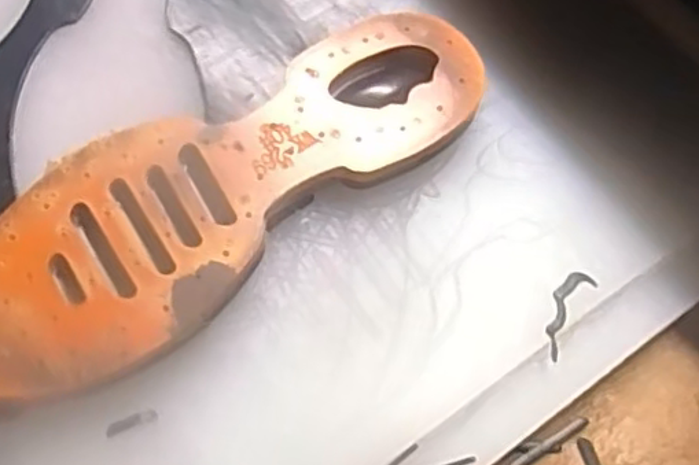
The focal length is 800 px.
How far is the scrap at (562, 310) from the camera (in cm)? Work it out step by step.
Edge pixels: (592, 276), (549, 355)
Actual size ≈ 4.4 cm
Size in pixels = √((592 − 549)² + (355 − 276)²) = 90 px
Depth = focal length × actual size / size in pixels = 800 × 4.4 / 90 = 39.1 cm
